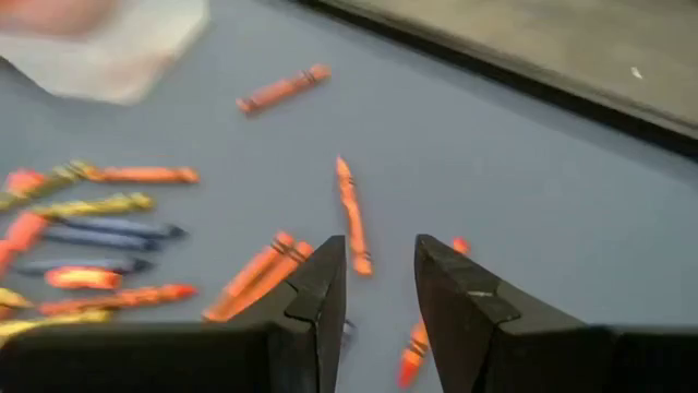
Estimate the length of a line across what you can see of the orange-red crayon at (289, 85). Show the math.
Real size ~ 9.4 cm
Endpoints: (240, 108), (330, 68)
Size in the image = sqrt((330 - 240)**2 + (108 - 68)**2) = 98 px
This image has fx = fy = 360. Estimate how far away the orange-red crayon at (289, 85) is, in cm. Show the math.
Depth = focal length * real size / size in the image = 360 * 9.4 / 98 = 34.5 cm
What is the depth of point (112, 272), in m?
0.225
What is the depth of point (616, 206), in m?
0.235
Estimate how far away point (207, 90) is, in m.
0.340
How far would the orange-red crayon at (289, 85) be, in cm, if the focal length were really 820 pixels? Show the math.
Depth = focal length * real size / size in the image = 820 * 9.4 / 98 = 78.7 cm
